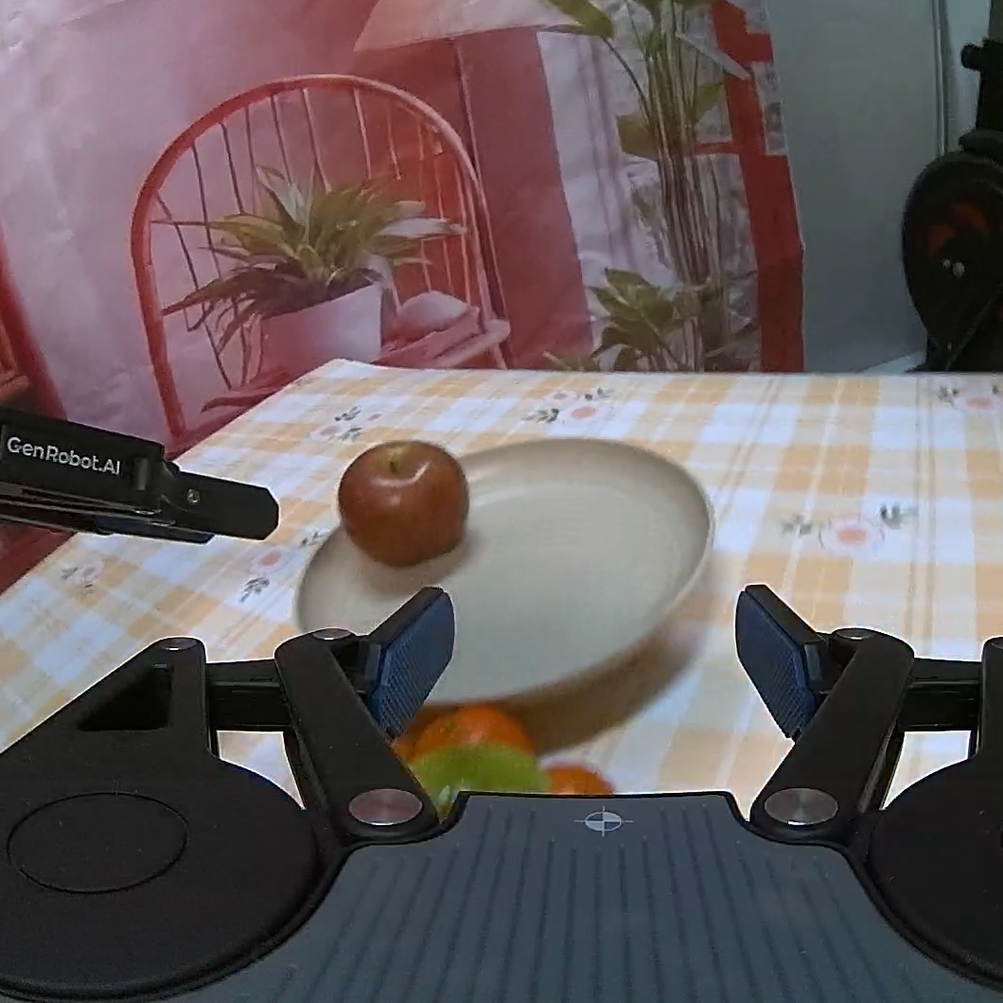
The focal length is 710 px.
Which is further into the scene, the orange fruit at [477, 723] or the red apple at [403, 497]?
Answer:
red apple
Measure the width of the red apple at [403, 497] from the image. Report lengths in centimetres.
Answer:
6.6
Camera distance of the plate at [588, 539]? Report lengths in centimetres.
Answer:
34.4
